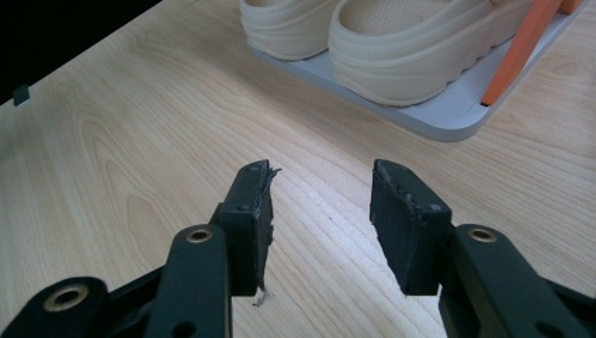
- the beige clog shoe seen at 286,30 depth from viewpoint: 24.9 centimeters
